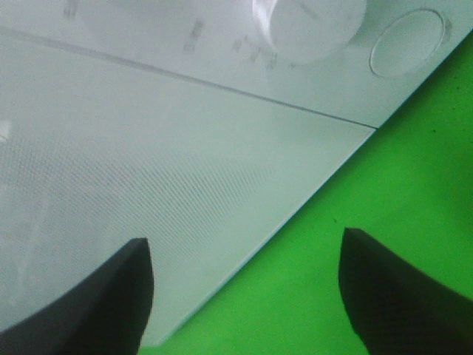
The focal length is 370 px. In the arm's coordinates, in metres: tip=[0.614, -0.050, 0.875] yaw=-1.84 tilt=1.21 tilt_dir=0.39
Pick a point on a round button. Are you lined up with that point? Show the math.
Round button: pixel (304, 31)
Spot straight below the gripper: (468, 293)
Gap right in the image ≈ 0.040 m (as if seen from straight overhead; perspective puts the point's pixel left of the landing spot)
Gap up in the image ≈ 0.066 m
Image right, in the arm's axes = (cos(yaw), sin(yaw)) = (cos(-1.84), sin(-1.84)) = (-0.266, -0.964)
Image up, in the arm's axes = (-sin(yaw), cos(yaw)) = (0.964, -0.266)
Move = gap right × image right + gap up × image up = 0.040 × (-0.266, -0.964) + 0.066 × (0.964, -0.266) = (0.053, -0.056) m
Target = tip + move = (0.614, -0.050) + (0.053, -0.056) = (0.667, -0.106) m
Length of the move = √(0.053² + (-0.056)²) = 0.077 m
Lined up (within 0.02 m)? 0.077 ≥ 0.02, so no
